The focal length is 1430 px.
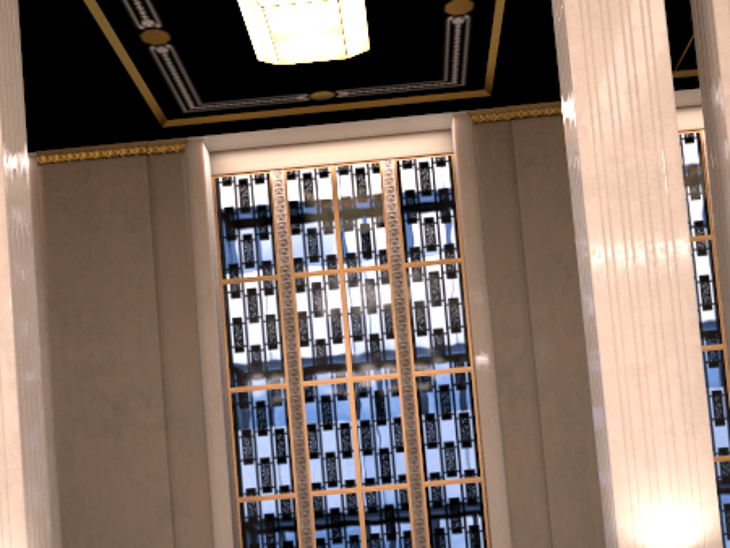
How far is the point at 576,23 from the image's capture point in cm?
1031

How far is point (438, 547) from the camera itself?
16.9m

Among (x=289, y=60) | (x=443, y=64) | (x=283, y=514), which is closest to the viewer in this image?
(x=289, y=60)

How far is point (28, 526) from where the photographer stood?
9.86 meters

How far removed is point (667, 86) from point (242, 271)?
8.35 metres

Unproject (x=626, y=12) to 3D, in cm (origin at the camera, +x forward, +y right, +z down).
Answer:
(1031, 184, -183)

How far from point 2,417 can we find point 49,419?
6.96 m

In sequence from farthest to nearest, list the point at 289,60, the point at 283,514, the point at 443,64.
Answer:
1. the point at 283,514
2. the point at 443,64
3. the point at 289,60

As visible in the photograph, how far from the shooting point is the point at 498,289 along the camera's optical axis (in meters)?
16.8

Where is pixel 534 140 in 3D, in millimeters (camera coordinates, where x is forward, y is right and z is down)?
(17080, 1994, -1553)

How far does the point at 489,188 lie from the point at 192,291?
12.2ft

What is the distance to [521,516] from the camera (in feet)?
53.4

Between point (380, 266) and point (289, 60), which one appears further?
point (380, 266)

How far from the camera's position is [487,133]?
17.2m

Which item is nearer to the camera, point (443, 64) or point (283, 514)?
point (443, 64)

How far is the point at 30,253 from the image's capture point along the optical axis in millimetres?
10750

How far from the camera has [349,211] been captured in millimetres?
17686

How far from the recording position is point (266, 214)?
58.2ft

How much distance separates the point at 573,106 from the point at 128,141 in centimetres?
815

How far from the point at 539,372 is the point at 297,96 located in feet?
13.8

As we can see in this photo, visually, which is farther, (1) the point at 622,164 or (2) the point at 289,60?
(2) the point at 289,60

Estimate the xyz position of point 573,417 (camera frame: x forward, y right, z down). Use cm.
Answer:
(1644, 241, 166)

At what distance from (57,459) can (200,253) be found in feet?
9.69
